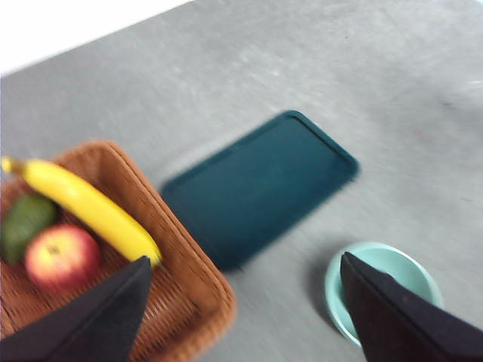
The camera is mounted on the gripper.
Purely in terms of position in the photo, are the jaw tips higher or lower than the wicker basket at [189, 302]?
Higher.
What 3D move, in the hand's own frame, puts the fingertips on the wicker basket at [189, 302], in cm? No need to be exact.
Left 7 cm, down 20 cm, forward 22 cm.
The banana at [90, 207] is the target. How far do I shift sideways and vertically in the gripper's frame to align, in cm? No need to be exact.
Left 18 cm, down 10 cm.
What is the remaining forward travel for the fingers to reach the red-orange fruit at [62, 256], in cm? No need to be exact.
19 cm.
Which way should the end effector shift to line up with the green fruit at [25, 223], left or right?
Left.
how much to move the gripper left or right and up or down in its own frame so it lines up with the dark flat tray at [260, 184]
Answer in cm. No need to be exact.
Right 2 cm, down 11 cm.
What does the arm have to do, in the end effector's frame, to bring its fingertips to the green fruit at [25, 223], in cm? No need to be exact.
Left 24 cm, down 10 cm, forward 23 cm.
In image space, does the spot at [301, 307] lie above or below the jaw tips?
Below.
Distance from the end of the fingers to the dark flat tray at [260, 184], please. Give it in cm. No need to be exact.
37 cm.
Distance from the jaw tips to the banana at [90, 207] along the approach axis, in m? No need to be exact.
0.26 m.
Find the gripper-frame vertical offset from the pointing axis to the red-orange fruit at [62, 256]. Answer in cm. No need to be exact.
Down 12 cm.
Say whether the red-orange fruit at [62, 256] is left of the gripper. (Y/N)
Y.
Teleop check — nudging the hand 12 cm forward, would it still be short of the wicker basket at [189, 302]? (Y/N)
Y.
